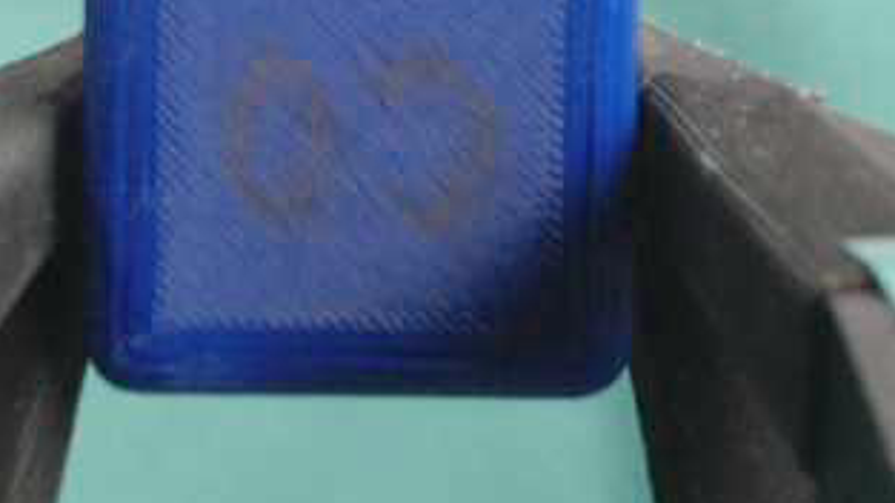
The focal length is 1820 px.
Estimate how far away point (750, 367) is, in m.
0.119
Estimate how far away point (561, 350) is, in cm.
13.9
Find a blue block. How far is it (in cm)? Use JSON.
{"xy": [361, 72], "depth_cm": 14.0}
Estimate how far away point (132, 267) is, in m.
0.140
